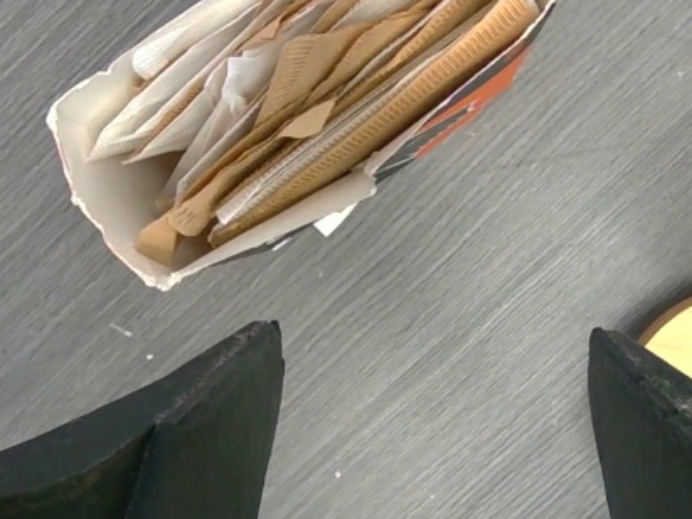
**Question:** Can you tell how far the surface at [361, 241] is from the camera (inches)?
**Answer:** Depth: 13.1 inches.

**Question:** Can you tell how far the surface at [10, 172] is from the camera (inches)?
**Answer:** Depth: 13.5 inches.

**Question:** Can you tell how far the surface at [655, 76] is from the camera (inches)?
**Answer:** Depth: 12.2 inches.

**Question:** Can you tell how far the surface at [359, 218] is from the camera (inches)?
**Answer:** Depth: 13.0 inches.

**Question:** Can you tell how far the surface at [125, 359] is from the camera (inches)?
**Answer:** Depth: 13.8 inches.

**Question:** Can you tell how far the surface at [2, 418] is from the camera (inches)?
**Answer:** Depth: 14.1 inches.

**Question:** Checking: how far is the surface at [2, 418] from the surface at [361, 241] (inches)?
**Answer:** That's roughly 7.3 inches.

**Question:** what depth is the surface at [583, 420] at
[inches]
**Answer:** It's 13.1 inches away.

